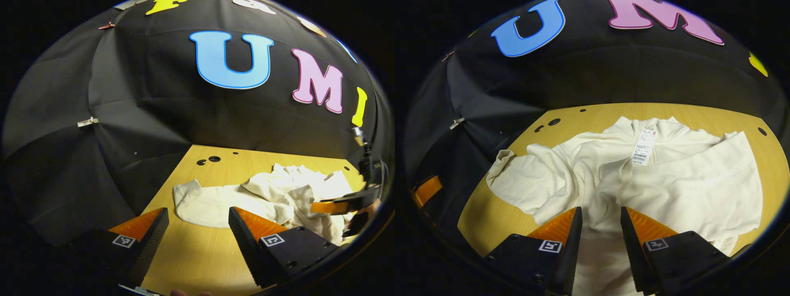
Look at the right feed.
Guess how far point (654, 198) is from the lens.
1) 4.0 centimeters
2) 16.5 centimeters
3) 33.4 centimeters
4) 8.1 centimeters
2
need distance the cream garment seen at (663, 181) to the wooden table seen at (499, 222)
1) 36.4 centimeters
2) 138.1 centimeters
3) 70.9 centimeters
1
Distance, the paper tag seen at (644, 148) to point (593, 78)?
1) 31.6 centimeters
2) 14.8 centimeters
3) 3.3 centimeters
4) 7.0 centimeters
1
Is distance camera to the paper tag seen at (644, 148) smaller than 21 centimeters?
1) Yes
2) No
2
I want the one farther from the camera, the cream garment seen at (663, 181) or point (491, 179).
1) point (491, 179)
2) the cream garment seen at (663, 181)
1
